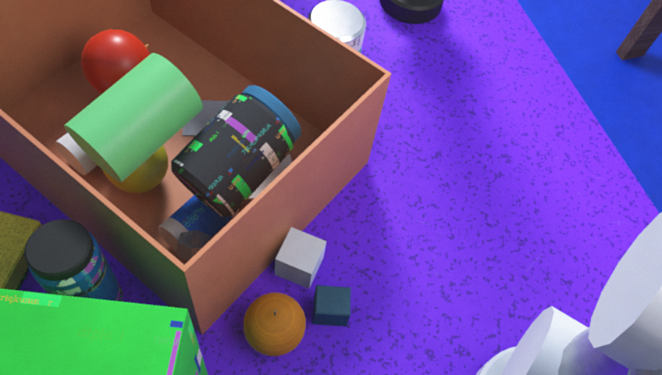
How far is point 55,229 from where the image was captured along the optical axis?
0.540 m

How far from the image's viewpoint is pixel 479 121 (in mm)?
835

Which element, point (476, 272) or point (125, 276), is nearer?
point (125, 276)

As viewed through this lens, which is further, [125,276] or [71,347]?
[125,276]

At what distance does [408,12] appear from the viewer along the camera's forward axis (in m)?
0.898

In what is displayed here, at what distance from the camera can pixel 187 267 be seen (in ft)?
1.645

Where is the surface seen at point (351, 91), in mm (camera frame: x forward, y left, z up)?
(694, -24, 112)

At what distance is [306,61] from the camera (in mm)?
713

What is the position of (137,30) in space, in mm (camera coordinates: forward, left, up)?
(858, 277, 225)

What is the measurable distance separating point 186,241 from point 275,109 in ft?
0.553

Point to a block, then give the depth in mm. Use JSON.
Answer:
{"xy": [300, 258], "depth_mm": 654}

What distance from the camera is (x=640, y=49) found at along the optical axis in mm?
1998

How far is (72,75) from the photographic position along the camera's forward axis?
0.805 m

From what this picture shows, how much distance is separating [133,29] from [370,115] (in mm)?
407

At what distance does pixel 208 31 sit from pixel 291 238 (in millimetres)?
330

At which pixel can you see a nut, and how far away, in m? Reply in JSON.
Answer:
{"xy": [191, 244], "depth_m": 0.644}

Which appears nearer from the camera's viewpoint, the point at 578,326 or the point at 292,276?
the point at 578,326

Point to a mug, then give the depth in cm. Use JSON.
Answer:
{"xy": [135, 116], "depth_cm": 56.8}

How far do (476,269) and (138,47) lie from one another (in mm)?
481

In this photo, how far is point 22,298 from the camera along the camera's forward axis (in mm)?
436
